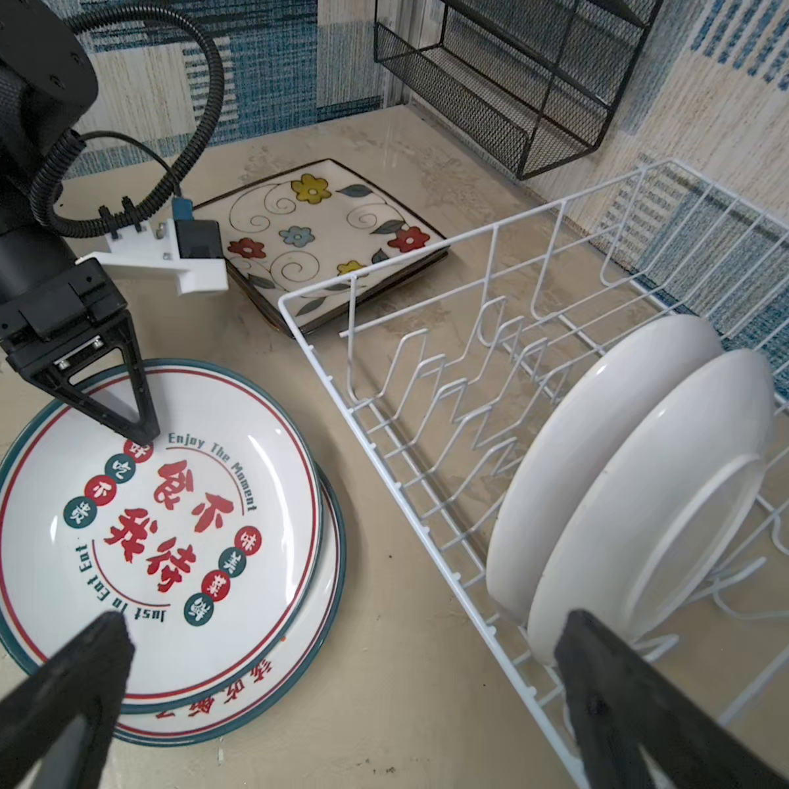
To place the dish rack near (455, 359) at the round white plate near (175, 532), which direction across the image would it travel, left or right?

Left

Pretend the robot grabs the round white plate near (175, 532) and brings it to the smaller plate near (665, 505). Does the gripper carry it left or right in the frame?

Right

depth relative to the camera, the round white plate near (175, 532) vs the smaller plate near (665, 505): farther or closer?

Farther

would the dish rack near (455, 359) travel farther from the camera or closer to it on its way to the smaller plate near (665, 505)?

Closer

